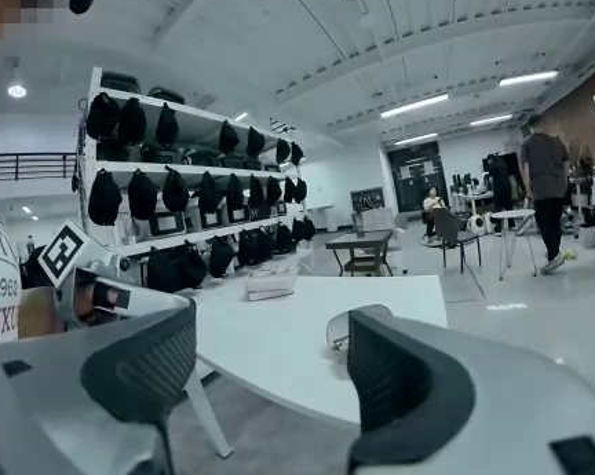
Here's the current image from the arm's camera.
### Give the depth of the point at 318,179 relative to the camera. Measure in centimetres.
approximately 508.8 centimetres

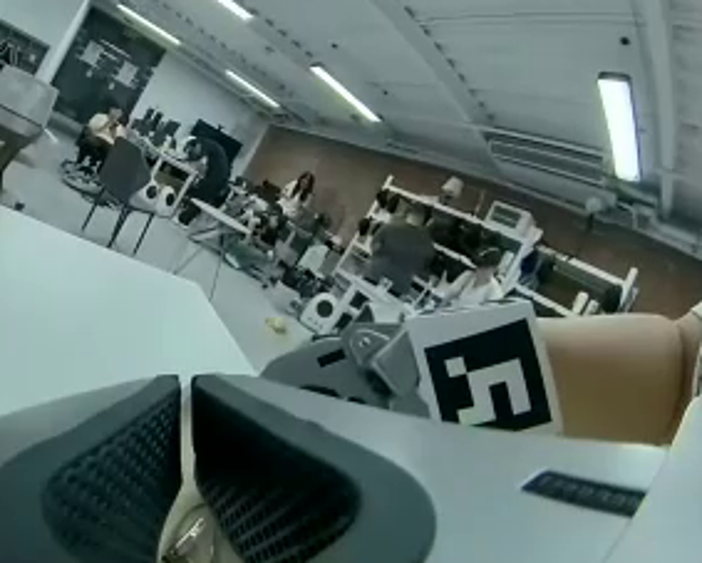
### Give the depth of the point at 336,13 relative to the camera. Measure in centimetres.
approximately 322.2 centimetres

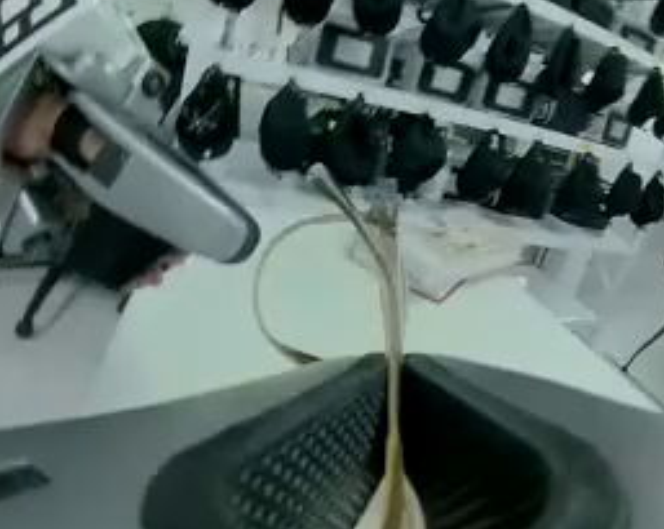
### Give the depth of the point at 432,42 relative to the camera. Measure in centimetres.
approximately 95.3 centimetres

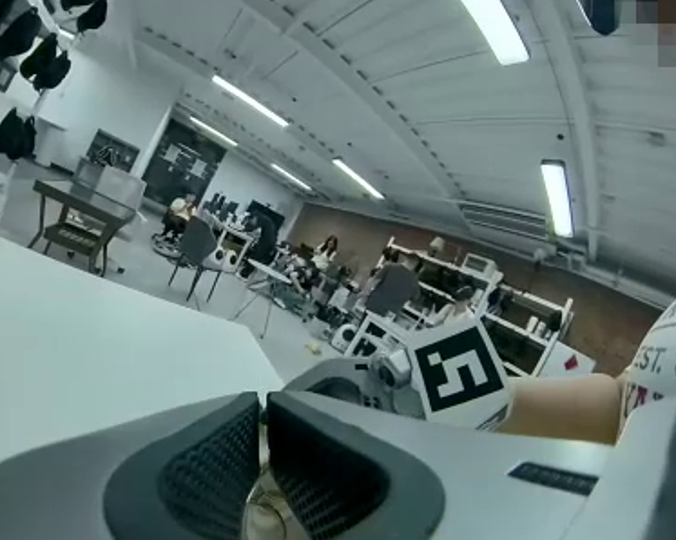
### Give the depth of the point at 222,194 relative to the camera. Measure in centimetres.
approximately 423.5 centimetres

